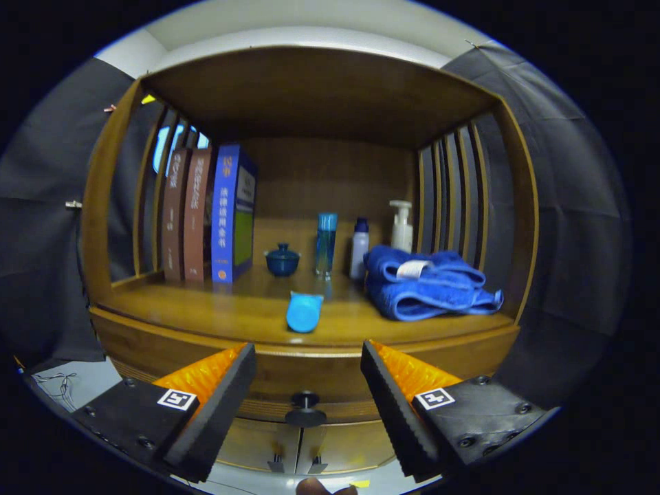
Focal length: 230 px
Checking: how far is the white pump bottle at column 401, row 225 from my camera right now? 423 mm
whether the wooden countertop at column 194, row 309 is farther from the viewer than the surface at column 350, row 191 no
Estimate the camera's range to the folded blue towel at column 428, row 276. 233 mm
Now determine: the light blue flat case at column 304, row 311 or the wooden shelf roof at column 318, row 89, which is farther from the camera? the wooden shelf roof
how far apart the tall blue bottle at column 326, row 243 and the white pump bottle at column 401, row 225 156 mm
